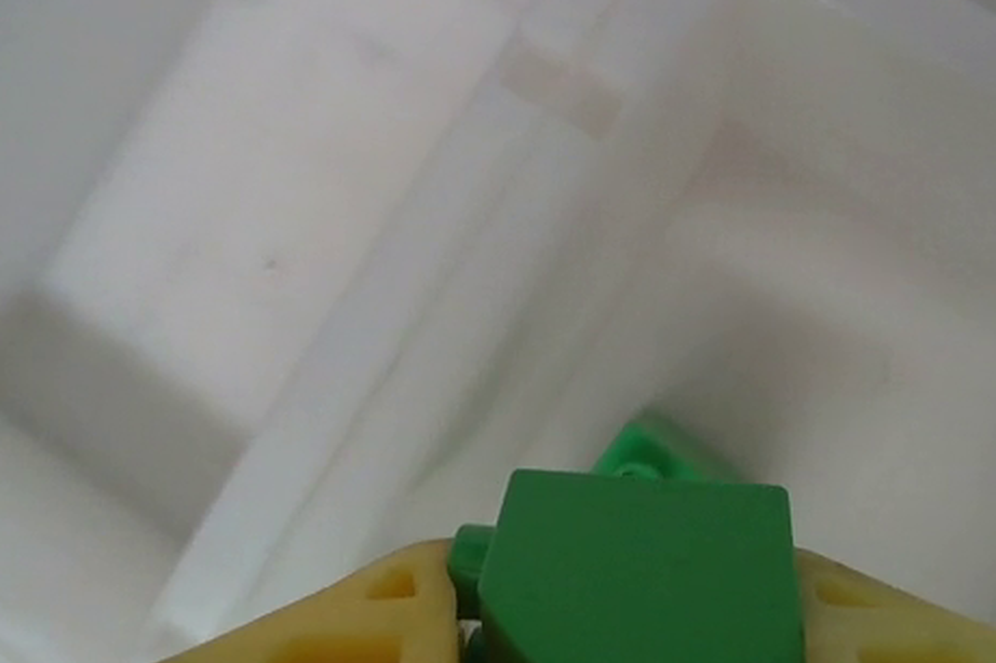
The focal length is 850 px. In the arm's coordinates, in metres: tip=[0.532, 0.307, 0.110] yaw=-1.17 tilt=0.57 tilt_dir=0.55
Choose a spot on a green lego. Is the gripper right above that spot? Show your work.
Green lego: at (653, 640)
Spot straight below the gripper: (628, 597)
Error right in the picture ~ 0.004 m
Error up in the picture ~ 0.003 m
Picture right, in the arm's axes = (cos(yaw), sin(yaw)) = (cos(-1.17), sin(-1.17)) = (0.390, -0.921)
Picture up, in the arm's axes = (-sin(yaw), cos(yaw)) = (0.921, 0.390)
Move = error right * picture right + error up * picture up = 0.004 * (0.390, -0.921) + 0.003 * (0.921, 0.390) = (0.004, -0.003) m
New position = tip + move = (0.532, 0.307) + (0.004, -0.003) = (0.536, 0.304) m
Length of the move = sqrt(0.004**2 + (-0.003)**2) = 0.005 m
Lined up (within 0.02 m)? 0.005 < 0.02, so yes
